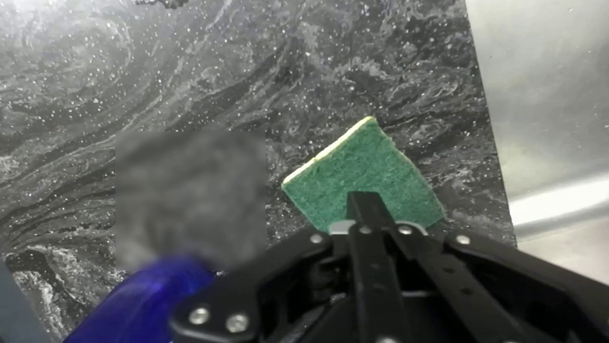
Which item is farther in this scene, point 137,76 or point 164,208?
point 164,208

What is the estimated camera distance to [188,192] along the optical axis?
9.47 inches

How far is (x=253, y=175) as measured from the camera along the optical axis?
234 mm

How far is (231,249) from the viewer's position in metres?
0.250

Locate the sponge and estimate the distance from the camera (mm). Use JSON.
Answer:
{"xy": [364, 164], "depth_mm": 216}

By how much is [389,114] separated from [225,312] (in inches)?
6.55

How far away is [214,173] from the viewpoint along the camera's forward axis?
0.774ft

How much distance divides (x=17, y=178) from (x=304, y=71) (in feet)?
0.697

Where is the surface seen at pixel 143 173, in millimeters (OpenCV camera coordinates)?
(-110, 0, 239)

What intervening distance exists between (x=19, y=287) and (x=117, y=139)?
148 mm

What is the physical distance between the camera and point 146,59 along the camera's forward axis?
21.9cm

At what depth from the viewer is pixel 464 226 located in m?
0.235

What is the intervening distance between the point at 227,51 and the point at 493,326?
19.7cm

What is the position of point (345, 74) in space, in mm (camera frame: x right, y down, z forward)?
(25, -60, 213)

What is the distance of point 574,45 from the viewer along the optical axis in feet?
1.090

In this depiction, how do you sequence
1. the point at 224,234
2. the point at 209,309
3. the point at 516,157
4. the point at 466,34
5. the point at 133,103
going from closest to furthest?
the point at 209,309
the point at 466,34
the point at 133,103
the point at 224,234
the point at 516,157

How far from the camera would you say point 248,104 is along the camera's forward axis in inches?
8.74

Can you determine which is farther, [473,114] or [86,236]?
[86,236]
